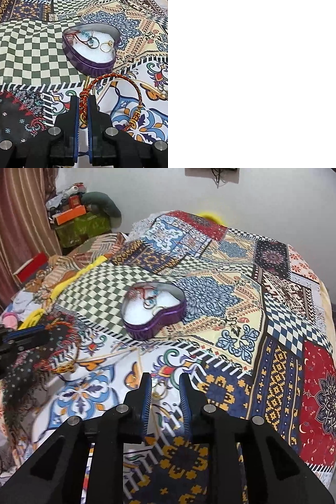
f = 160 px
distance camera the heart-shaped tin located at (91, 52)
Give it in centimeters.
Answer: 24.9 cm
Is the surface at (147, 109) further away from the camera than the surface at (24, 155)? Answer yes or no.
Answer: yes
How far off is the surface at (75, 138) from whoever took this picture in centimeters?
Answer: 8.3 cm
